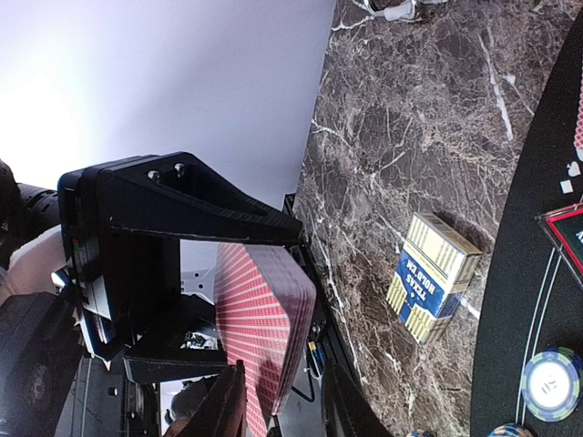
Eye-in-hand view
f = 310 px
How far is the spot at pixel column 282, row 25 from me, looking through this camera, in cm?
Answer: 45.5 centimetres
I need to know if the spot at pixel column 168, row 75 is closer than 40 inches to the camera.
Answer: Yes
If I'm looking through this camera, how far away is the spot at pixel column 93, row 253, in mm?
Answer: 111 millimetres
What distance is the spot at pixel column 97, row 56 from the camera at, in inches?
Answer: 16.1 inches
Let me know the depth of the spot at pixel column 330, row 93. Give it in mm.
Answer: 444 millimetres
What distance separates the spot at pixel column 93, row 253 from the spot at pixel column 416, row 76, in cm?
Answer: 28.5 centimetres
